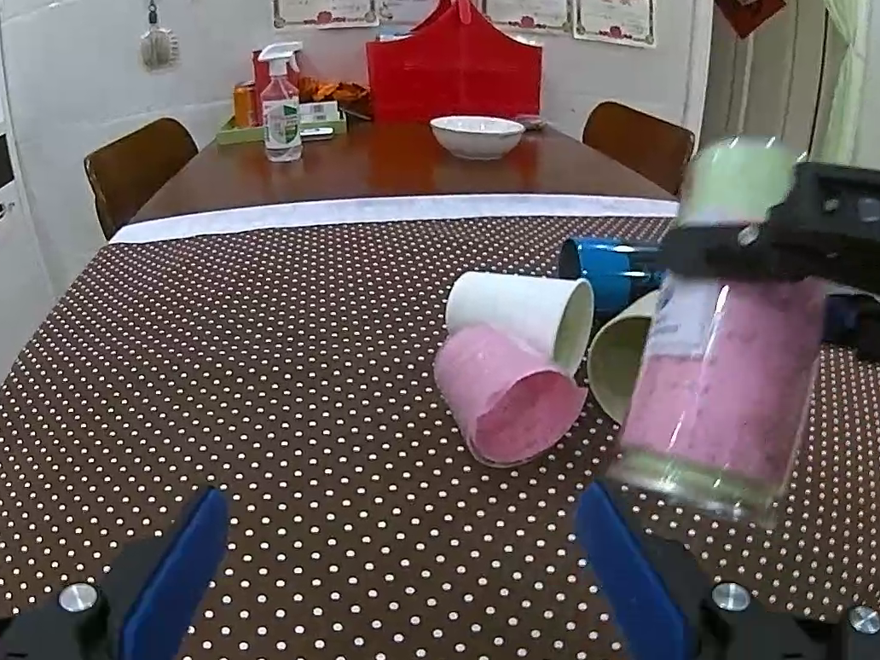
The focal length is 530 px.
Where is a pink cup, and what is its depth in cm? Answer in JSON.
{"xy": [512, 405], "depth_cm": 27.6}
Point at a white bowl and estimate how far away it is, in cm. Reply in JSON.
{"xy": [470, 136], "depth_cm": 82.0}
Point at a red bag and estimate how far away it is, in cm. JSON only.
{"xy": [455, 66], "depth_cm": 109.1}
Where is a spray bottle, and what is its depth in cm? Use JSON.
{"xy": [280, 105], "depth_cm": 82.0}
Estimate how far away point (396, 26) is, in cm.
119.0
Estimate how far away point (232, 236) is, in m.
0.572
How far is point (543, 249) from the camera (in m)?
0.535
